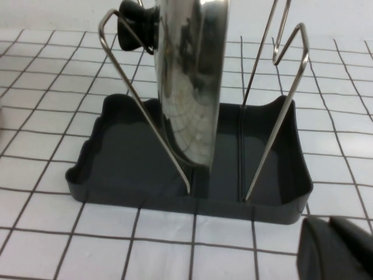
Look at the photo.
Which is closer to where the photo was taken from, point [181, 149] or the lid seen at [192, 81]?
The lid seen at [192, 81] is the nearer one.
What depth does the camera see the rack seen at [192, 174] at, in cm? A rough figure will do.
Around 35 cm.
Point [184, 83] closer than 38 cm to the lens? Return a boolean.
True
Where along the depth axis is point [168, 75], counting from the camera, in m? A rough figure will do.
I'd estimate 0.21 m.
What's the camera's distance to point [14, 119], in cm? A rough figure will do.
It's about 41 cm away.
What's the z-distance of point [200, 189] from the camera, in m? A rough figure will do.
Depth: 0.33 m.
